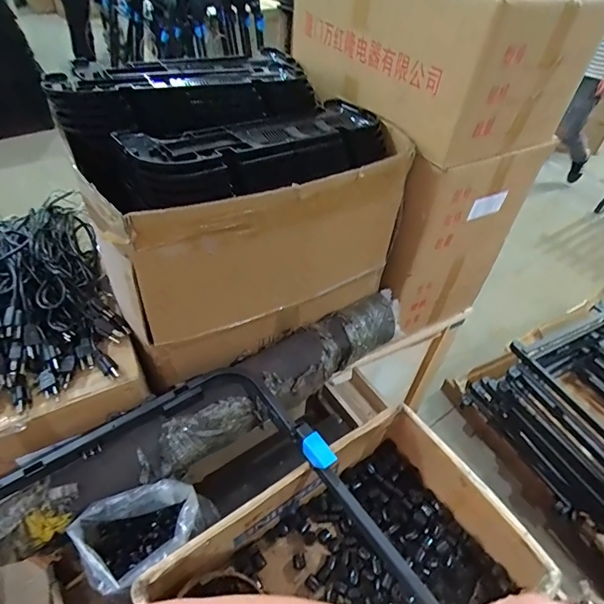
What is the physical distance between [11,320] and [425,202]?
2.466 feet

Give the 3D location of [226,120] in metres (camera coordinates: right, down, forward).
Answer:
(-0.137, -0.328, 0.749)

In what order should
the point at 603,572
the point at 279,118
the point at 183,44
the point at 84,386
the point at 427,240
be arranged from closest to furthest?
1. the point at 84,386
2. the point at 279,118
3. the point at 427,240
4. the point at 603,572
5. the point at 183,44

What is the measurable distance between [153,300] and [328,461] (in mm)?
371

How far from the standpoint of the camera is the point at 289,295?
2.530 ft

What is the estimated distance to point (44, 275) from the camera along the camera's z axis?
0.791 metres

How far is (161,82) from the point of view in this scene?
74.0 cm

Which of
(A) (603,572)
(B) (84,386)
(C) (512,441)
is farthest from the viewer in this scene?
(C) (512,441)

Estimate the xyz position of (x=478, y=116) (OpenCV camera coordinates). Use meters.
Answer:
(0.297, -0.312, 0.700)

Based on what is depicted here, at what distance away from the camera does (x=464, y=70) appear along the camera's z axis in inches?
25.51

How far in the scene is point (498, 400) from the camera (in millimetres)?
1437

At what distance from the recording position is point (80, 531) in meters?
0.650

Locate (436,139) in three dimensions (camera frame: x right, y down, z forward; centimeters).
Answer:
(23.9, -28.9, 73.7)

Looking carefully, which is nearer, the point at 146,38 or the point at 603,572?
the point at 603,572

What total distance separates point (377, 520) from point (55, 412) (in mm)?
582

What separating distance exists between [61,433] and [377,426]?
0.540m

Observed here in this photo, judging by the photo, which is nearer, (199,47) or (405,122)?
(405,122)

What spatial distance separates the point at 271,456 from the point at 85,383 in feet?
1.353

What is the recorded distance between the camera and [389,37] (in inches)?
28.97

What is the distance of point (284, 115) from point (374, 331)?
479 millimetres

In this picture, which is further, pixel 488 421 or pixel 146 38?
pixel 146 38

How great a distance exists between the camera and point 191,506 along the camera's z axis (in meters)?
0.657

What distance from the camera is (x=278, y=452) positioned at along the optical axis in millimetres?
900
